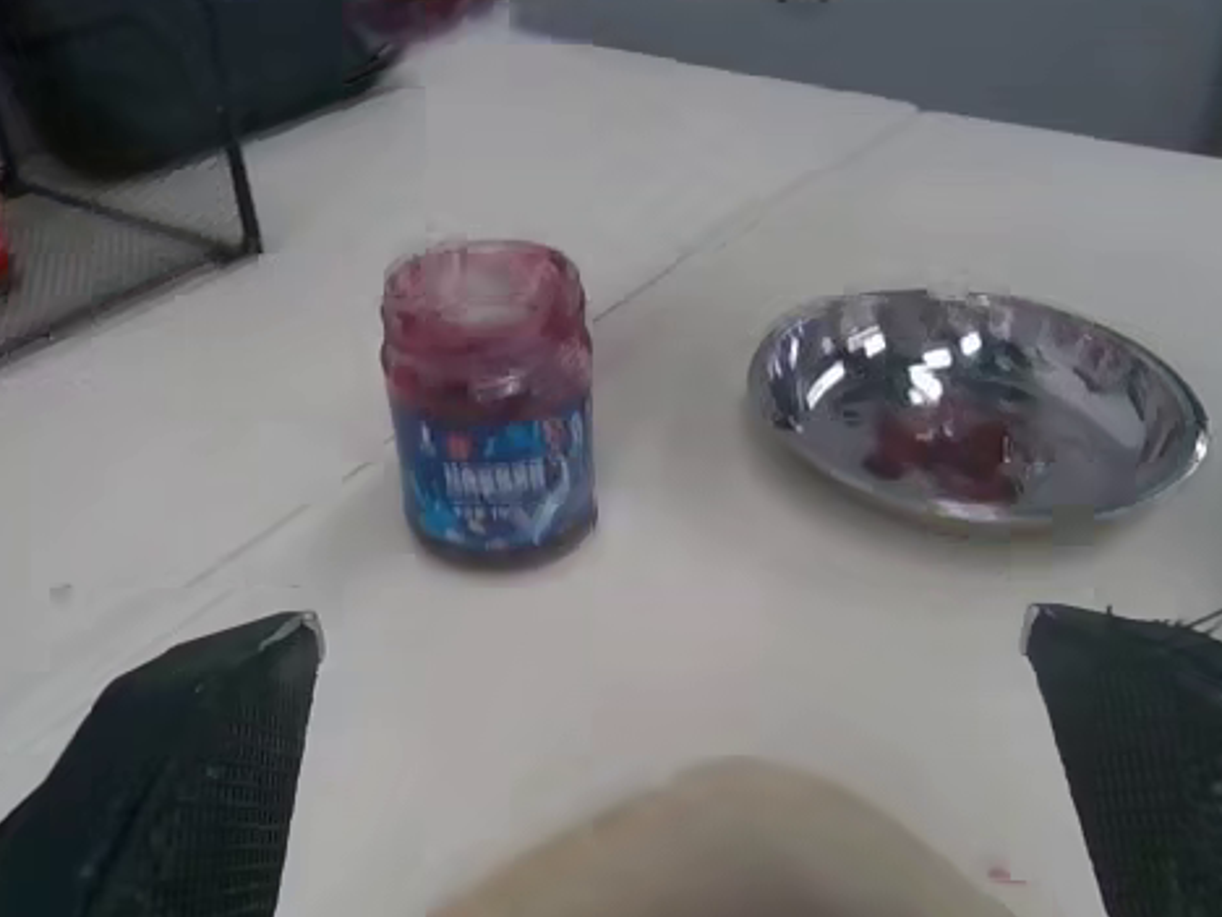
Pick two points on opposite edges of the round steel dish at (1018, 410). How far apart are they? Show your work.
Physical span ≈ 13.7 cm
Opposite edges: (755, 410), (1202, 410)
Span in pixels = 1202 − 755 = 447 px
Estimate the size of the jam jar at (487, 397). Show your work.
Physical span ≈ 8.8 cm
Opposite edges: (481, 241), (495, 562)
Span in pixels = √((495 − 481)² + (562 − 241)²) = 321 px
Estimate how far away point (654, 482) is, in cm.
33.1
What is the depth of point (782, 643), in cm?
27.4
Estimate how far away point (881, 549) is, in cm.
30.4
